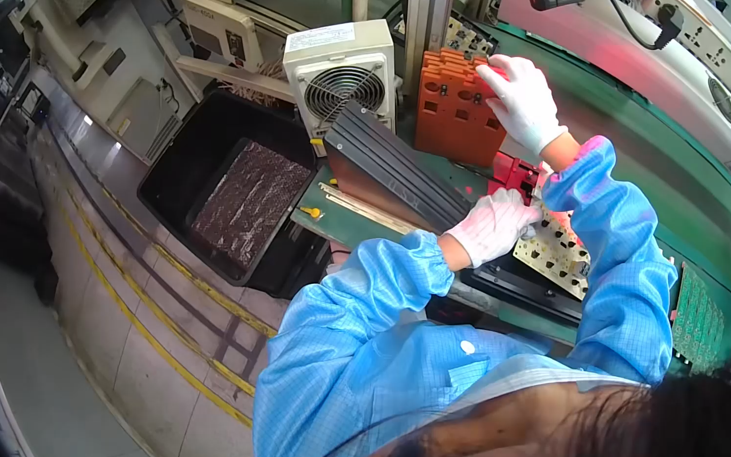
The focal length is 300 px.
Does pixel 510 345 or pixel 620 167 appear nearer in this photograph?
pixel 510 345

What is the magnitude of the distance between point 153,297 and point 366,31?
1.759 m

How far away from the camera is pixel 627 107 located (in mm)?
585

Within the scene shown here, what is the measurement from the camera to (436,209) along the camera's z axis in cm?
46.5

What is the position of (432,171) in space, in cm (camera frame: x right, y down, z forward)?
(10.9, -9.3, 48.2)

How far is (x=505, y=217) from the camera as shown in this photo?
347 millimetres

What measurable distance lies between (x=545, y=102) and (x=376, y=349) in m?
0.365

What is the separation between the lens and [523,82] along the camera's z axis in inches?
11.98

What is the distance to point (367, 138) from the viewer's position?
1.371 feet

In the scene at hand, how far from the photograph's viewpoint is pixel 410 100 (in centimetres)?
55.0

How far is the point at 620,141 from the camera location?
21.93 inches

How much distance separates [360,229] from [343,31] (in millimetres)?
332

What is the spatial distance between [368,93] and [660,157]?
0.839m

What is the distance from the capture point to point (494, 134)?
0.461 m

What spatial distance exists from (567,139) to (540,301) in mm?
261

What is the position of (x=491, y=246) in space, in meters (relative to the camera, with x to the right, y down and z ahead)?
(0.154, 0.023, 0.347)

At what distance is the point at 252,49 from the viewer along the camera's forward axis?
2.067 ft

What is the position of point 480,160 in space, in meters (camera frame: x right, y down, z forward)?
(0.212, -0.125, 0.523)

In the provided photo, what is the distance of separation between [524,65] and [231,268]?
102.3cm
